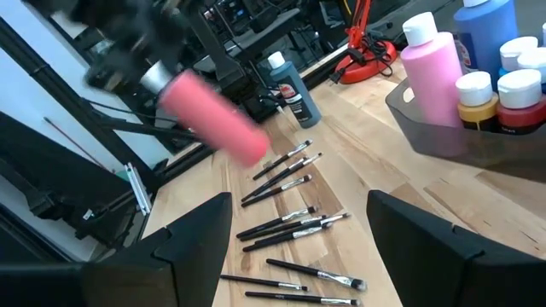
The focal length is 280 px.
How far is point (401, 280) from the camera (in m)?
0.08
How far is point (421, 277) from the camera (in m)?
0.07
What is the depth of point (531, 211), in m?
0.24
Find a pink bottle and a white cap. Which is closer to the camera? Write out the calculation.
Pink bottle: at (429, 56), depth ~ 27.0 cm
White cap: at (520, 89), depth ~ 22.6 cm
Depths: 22.6 < 27.0
Answer: white cap
